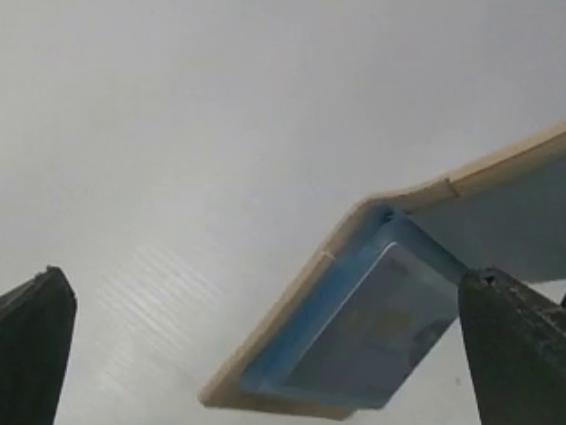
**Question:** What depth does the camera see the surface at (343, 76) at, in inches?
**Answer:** 20.8 inches

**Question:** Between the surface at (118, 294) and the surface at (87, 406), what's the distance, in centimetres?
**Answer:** 6.3 centimetres

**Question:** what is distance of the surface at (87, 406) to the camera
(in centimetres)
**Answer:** 35.9 centimetres

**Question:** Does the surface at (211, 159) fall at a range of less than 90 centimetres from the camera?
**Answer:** Yes

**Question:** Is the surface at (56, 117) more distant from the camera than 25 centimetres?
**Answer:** Yes

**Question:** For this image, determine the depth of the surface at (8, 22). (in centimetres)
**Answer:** 45.7 centimetres

